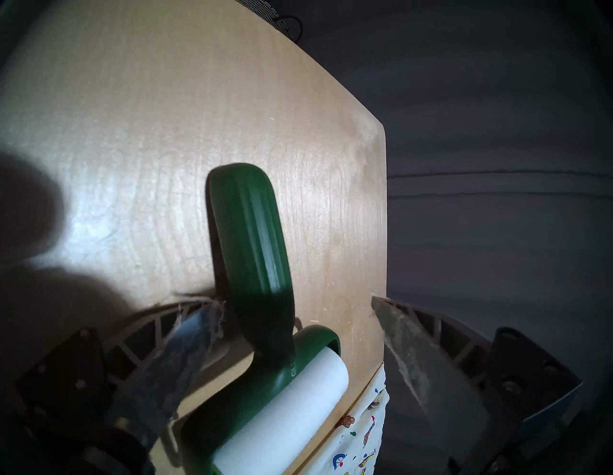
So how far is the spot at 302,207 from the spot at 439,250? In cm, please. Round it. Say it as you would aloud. Eighty-nine centimetres
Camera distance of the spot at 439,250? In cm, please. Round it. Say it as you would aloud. Eighty-nine centimetres
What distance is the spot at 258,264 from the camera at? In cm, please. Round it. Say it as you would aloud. Ten centimetres
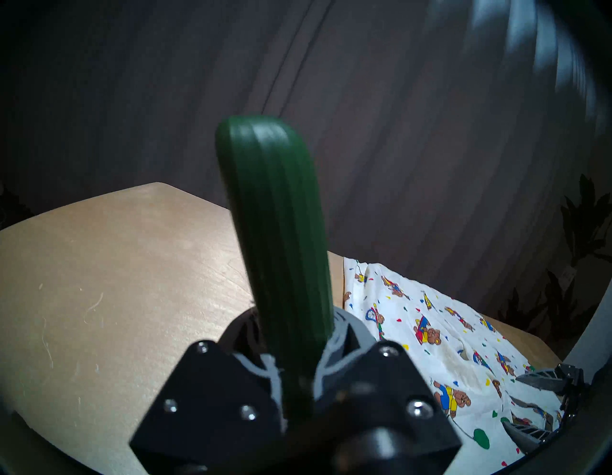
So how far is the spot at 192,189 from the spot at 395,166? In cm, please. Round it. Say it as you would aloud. Ninety-five centimetres
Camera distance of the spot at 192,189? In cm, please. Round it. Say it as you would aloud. One hundred six centimetres
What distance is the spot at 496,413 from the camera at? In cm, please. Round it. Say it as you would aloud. Twenty centimetres
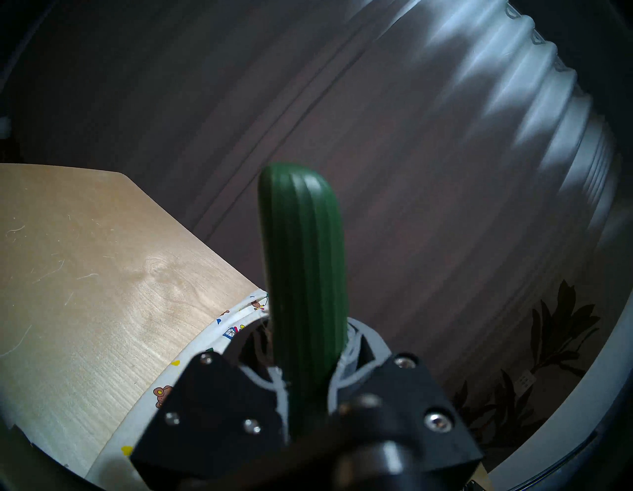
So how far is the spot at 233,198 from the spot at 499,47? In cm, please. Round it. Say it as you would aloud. One hundred seventy centimetres
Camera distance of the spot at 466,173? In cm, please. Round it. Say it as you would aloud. One hundred twelve centimetres
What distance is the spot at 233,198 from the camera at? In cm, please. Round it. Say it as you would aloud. One hundred eleven centimetres
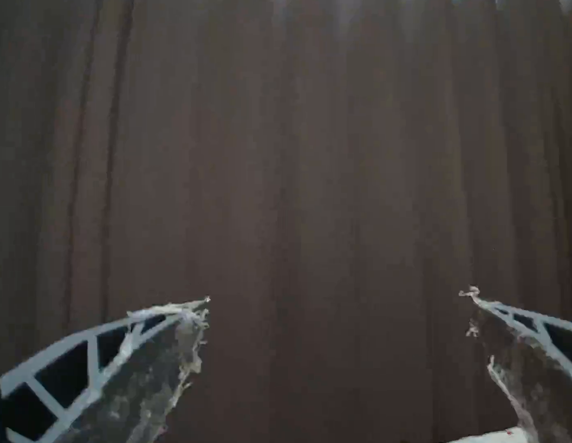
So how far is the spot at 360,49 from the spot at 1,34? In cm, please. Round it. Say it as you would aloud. One hundred three centimetres
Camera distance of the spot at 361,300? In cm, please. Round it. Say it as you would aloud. One hundred fifteen centimetres
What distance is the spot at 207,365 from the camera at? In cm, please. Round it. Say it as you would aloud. One hundred three centimetres
